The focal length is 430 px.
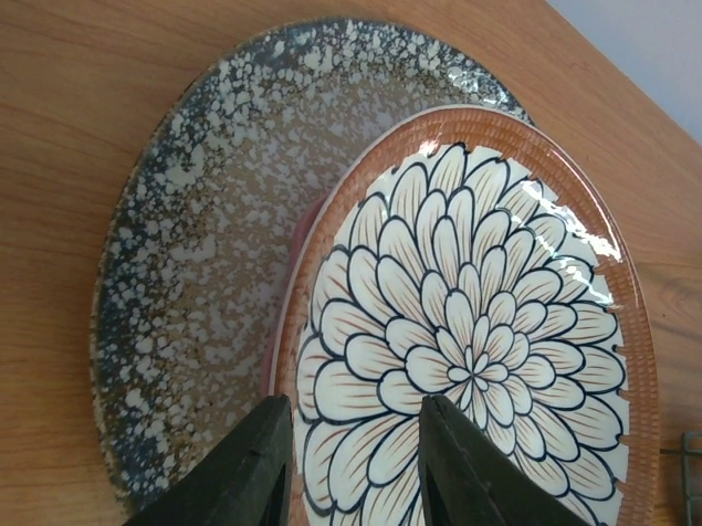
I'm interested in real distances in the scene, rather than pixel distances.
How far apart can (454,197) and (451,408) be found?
0.114 metres

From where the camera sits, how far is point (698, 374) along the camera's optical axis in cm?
39.3

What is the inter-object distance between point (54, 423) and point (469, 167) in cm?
16.8

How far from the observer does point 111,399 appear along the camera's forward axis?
0.367ft

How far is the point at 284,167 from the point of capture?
0.166 meters

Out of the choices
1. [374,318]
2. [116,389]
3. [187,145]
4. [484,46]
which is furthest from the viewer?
[484,46]

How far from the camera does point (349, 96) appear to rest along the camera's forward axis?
0.187 m

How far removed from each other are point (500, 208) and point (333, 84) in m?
0.092

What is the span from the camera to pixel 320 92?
0.177 m

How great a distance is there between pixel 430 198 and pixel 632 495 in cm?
16.9

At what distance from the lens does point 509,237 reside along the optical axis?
0.665 ft

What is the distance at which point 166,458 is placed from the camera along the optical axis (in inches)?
4.81

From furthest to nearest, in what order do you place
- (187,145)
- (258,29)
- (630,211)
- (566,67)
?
(630,211) → (566,67) → (258,29) → (187,145)

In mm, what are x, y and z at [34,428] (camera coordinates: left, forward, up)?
(88, 118, -46)

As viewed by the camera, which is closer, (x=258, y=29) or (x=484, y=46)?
(x=258, y=29)

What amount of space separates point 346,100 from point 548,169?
0.096 meters

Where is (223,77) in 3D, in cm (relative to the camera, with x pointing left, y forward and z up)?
(4.2, 14.3, 6.1)

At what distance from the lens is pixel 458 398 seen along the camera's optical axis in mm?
172

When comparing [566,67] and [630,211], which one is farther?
[630,211]

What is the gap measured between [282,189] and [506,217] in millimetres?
104

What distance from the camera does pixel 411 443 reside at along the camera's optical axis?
15.8 centimetres

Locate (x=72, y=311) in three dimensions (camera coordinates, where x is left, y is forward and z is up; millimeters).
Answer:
(83, 127, -14)

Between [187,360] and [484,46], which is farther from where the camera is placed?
[484,46]
